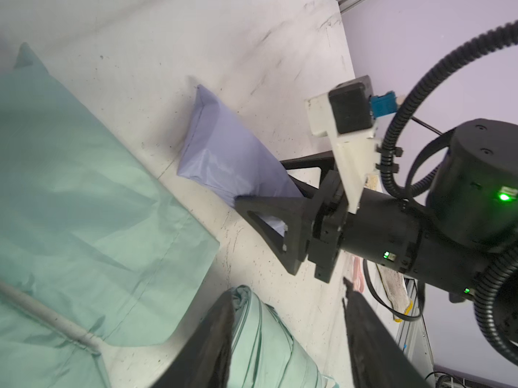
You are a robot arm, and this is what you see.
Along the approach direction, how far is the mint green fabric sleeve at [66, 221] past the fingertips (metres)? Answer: roughly 0.056 metres
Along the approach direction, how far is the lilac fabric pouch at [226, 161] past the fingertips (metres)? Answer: roughly 0.115 metres
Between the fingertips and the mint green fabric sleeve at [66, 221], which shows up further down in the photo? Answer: the fingertips
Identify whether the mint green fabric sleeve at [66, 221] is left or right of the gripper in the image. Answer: left
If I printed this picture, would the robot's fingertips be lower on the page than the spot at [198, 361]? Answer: no
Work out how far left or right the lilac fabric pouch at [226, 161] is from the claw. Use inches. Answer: left 2.2 inches
